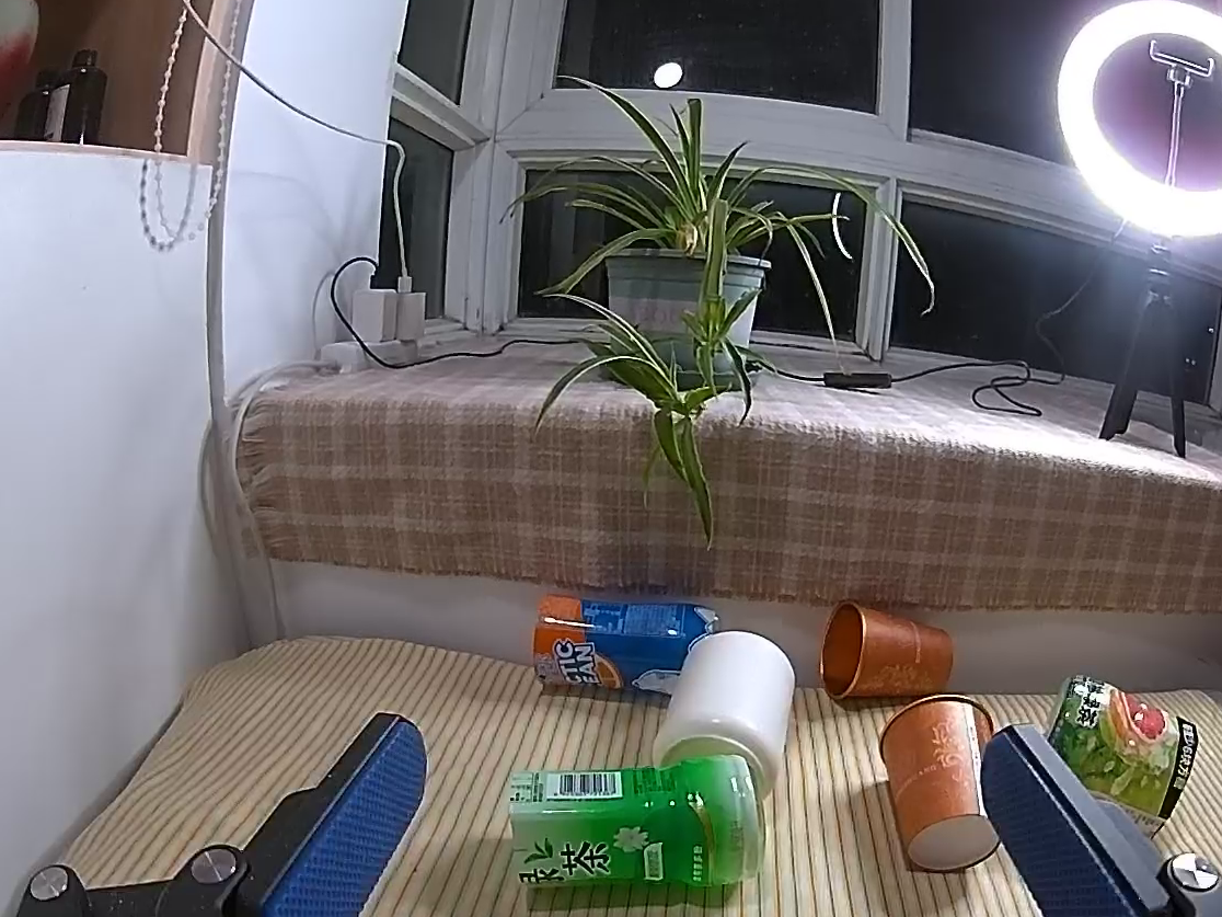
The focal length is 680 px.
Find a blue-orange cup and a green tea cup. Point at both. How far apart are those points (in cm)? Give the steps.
Blue-orange cup: at (617, 646), depth ≈ 44.1 cm
Green tea cup: at (634, 833), depth ≈ 28.4 cm
Difference in the image plane ≈ 6.5 cm
Depth difference = 44.1 - 28.4 = 15.7 cm
Straight-line distance = √(difference in the image plane² + depth difference²) = √(6.5² + 15.7²) = 17.0 cm
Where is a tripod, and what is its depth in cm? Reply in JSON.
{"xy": [1177, 121], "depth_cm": 44.3}
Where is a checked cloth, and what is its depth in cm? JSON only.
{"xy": [759, 489], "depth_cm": 46.9}
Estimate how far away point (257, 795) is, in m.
0.312
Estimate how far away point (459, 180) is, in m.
1.010
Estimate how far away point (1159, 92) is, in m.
0.444
